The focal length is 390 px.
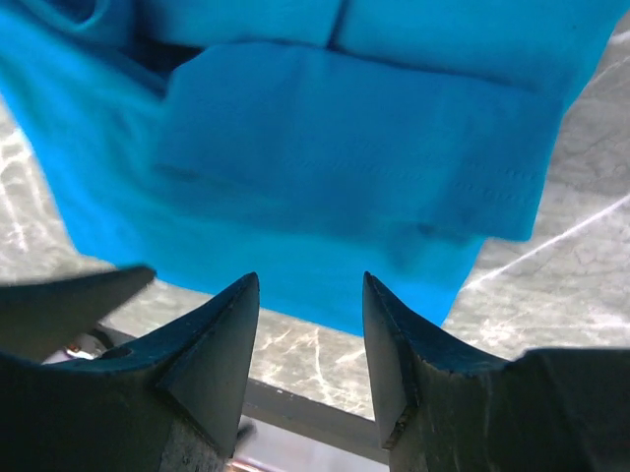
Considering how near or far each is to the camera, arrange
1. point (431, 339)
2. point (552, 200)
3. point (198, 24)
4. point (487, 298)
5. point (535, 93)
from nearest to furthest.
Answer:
point (431, 339)
point (535, 93)
point (198, 24)
point (552, 200)
point (487, 298)

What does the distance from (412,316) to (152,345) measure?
62 millimetres

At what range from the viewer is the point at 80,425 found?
1.85 inches

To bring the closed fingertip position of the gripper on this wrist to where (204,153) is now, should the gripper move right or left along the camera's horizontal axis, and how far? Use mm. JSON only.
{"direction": "left", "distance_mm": 39}

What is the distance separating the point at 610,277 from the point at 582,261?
0.016 metres

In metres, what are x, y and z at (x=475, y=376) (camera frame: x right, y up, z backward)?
(0.017, -0.016, -0.042)

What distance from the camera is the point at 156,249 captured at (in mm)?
225

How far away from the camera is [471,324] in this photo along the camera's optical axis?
22.6 centimetres

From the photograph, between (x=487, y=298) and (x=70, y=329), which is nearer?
(x=70, y=329)

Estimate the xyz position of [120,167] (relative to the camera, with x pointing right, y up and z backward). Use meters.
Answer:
(-0.098, 0.032, -0.187)

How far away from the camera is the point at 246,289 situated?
0.125 metres

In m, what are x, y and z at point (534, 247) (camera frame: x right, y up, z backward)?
(0.095, -0.006, -0.173)

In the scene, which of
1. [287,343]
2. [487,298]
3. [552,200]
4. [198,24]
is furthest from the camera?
[287,343]

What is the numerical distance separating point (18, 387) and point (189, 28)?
0.435 ft

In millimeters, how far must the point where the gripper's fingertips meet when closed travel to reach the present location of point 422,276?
64

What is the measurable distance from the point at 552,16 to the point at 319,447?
1.717 feet

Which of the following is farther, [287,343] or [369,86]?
[287,343]

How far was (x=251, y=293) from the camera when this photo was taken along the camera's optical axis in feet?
0.433

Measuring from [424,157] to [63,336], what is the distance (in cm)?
16.7

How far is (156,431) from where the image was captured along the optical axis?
0.204ft

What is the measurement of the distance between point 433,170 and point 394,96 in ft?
0.087

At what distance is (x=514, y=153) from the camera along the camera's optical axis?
0.114 m

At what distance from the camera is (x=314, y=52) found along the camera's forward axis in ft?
0.408

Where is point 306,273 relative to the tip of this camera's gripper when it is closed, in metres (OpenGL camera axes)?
(-0.004, -0.004, -0.065)

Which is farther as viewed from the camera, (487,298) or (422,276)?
(487,298)

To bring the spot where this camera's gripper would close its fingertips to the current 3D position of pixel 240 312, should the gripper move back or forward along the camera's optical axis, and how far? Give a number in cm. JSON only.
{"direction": "back", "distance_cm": 3.3}

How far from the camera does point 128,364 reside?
6.5cm
